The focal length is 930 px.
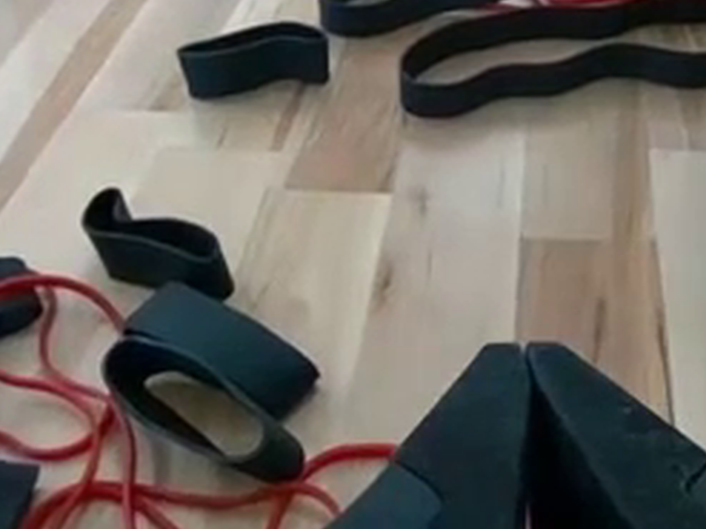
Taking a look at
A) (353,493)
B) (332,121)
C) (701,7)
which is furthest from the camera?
(701,7)

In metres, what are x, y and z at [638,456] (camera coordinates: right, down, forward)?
(0.023, 0.016, 0.074)

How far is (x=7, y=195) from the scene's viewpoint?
33.4cm

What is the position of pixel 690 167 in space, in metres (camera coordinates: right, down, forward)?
(0.117, -0.034, 0.311)

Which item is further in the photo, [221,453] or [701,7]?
[701,7]

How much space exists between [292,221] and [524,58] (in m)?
0.126

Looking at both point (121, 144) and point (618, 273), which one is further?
point (121, 144)

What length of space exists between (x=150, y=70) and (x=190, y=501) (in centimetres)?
21.0

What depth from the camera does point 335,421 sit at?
0.819 ft

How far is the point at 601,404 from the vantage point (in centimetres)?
8.5

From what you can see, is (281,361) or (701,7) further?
(701,7)

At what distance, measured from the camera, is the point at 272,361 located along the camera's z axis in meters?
0.250

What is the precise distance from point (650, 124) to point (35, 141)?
229 mm

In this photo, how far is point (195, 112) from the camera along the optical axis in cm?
36.2

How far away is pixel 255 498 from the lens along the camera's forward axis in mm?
234

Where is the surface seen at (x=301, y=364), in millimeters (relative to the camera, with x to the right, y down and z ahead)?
(-13, 27, 252)

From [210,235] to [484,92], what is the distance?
12.3cm

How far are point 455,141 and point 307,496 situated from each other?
15.1cm

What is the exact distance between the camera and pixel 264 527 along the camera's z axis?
228 mm

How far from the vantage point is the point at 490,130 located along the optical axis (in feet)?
1.106

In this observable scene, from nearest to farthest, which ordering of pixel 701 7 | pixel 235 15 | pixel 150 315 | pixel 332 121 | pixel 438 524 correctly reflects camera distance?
pixel 438 524, pixel 150 315, pixel 332 121, pixel 701 7, pixel 235 15

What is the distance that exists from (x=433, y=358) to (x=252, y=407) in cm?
5.4

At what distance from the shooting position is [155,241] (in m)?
0.282
